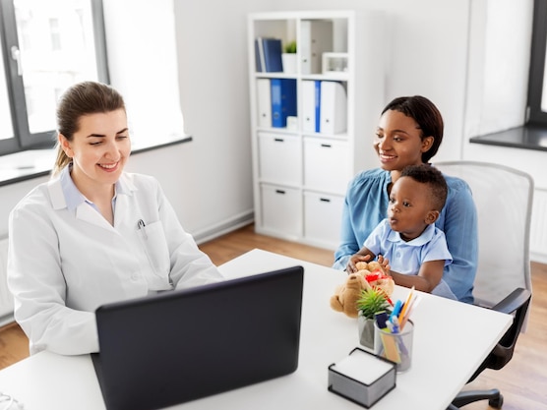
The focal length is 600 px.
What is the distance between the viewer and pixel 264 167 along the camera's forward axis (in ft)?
13.8

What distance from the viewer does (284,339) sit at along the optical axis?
122cm

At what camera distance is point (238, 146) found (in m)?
4.33

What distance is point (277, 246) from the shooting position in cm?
406

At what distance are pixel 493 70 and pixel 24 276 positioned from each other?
3119mm

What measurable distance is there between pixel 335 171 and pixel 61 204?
253 centimetres

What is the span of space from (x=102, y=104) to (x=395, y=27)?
273cm

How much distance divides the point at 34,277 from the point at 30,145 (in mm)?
2299

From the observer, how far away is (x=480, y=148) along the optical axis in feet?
12.1

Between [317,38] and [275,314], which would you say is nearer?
[275,314]

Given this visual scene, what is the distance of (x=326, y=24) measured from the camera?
389 cm

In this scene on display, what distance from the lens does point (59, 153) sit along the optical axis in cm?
167

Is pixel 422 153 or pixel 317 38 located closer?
pixel 422 153

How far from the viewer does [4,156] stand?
3.35m

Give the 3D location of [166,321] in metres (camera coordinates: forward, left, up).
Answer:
(1.06, 0.19, -0.20)

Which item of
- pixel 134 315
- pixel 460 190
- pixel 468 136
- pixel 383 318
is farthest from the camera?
pixel 468 136

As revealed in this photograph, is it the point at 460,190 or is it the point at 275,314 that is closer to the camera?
the point at 275,314

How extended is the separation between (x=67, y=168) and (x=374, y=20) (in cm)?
258

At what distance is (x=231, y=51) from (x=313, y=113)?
29.8 inches

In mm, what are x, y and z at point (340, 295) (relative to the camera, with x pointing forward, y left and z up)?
(1523, -171, -229)

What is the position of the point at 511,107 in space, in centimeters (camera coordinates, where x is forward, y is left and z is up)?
(388, -154, 63)

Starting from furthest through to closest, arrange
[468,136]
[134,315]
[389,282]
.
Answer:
[468,136]
[389,282]
[134,315]

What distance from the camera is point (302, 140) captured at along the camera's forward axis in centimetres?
394
